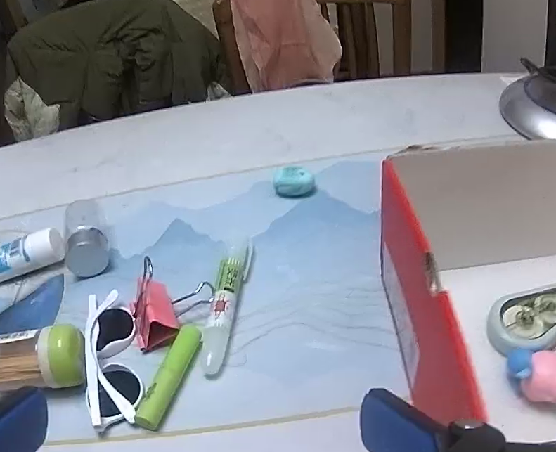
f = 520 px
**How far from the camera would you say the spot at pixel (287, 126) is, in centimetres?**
60.0

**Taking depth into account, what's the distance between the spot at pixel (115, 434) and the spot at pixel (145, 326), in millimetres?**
82

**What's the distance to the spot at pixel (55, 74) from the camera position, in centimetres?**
121.6

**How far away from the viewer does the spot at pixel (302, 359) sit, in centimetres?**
35.0

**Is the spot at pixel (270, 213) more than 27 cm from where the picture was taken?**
yes

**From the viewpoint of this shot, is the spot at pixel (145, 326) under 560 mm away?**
yes

